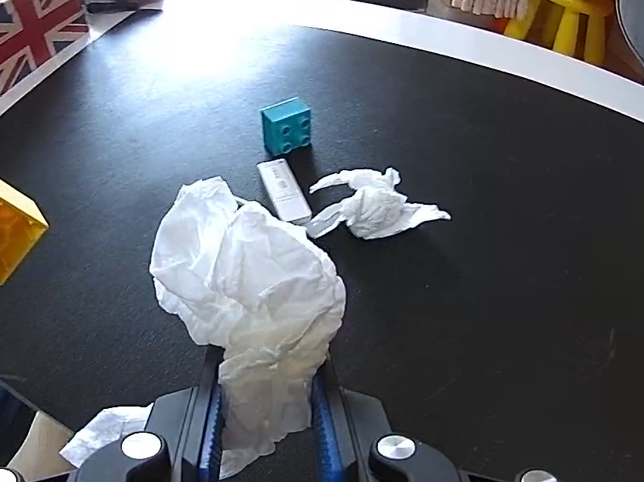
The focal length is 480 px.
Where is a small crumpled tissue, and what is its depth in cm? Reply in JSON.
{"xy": [372, 203], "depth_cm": 27.2}
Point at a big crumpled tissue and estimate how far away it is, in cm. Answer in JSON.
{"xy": [248, 273], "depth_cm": 10.3}
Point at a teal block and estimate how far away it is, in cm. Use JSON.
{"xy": [287, 124], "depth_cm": 32.2}
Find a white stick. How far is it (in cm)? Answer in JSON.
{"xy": [284, 192], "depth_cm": 30.5}
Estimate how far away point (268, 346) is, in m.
0.102
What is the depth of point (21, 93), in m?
0.443
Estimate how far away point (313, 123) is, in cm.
36.6
